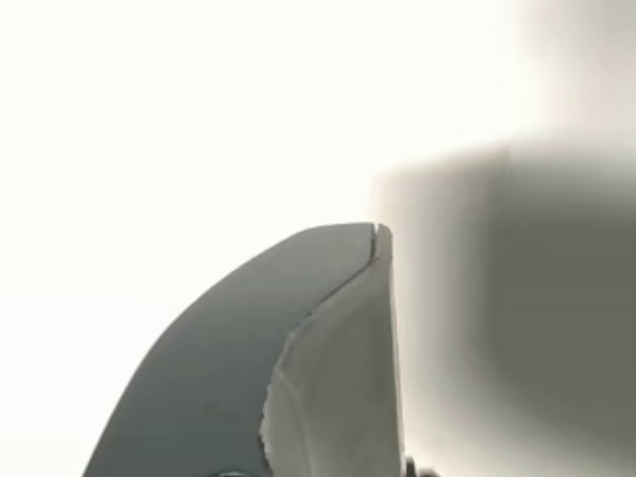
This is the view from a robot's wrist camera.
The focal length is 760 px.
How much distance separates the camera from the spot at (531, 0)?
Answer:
0.173 metres
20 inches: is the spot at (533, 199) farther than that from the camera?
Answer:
no
